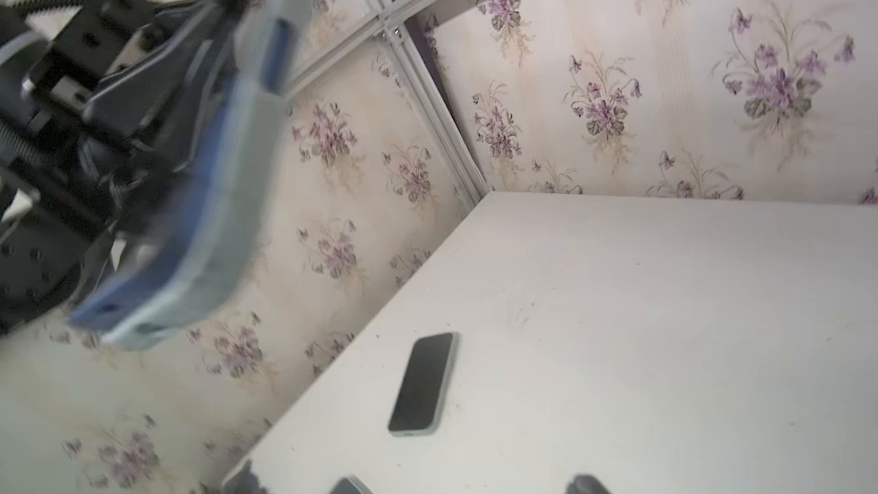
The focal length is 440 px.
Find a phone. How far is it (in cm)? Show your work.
Location: (421, 395)
Edges: (409, 435), (439, 334)
Span in the image = √((439 − 409)² + (435 − 334)²) = 105 px
Physical span ≈ 14.6 cm
Distance = focal length × physical span / span in the image = 440 × 14.6 / 105 = 61.2 cm
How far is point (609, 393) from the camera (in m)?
0.458
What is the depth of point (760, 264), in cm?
48.0
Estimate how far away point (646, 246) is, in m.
0.587
